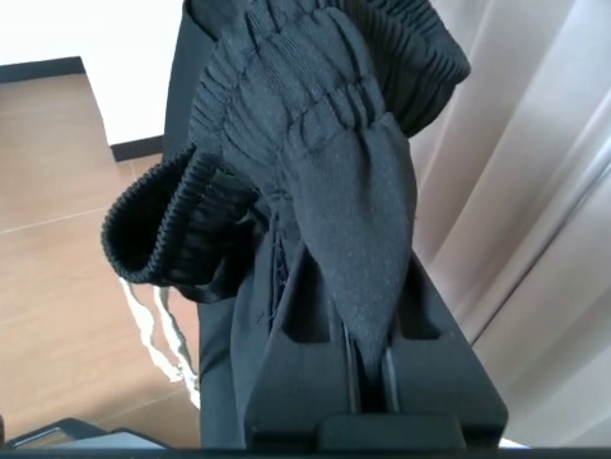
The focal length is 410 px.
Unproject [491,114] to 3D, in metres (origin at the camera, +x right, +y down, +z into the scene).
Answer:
(0.415, -0.256, 0.894)

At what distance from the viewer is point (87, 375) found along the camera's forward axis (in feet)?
3.875

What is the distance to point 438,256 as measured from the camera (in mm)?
1190

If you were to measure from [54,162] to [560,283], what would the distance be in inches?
73.87

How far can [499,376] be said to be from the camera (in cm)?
115.4

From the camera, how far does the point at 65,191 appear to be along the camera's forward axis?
163.8 cm

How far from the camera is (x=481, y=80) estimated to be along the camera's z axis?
88.7cm

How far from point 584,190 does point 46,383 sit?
1.396m

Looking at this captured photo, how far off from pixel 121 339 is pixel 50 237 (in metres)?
0.512

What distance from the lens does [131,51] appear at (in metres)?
1.559

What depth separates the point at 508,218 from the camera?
97.7 cm

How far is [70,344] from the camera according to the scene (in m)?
1.233

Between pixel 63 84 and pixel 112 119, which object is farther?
pixel 63 84

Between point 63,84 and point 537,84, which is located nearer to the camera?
point 537,84

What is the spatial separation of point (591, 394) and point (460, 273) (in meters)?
0.425

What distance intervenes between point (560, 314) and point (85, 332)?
51.62 inches

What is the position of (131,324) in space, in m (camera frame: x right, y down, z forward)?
(-0.547, 0.300, 1.300)

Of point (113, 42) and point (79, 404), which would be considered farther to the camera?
point (113, 42)

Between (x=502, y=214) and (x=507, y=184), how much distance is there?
8.8cm

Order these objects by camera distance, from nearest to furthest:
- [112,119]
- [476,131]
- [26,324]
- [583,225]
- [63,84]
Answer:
[583,225] < [476,131] < [26,324] < [112,119] < [63,84]

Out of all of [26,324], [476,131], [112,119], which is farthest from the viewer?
[112,119]

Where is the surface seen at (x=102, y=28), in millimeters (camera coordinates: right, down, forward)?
(-723, -714, 1466)

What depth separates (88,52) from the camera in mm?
1493
